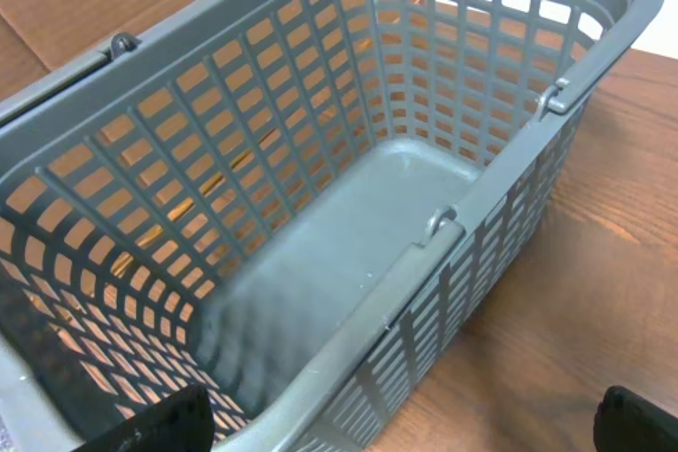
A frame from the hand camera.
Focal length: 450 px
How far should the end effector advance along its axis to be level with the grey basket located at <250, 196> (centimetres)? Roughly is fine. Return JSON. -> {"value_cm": 36}
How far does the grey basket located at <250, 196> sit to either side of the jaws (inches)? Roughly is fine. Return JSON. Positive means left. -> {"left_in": 6}
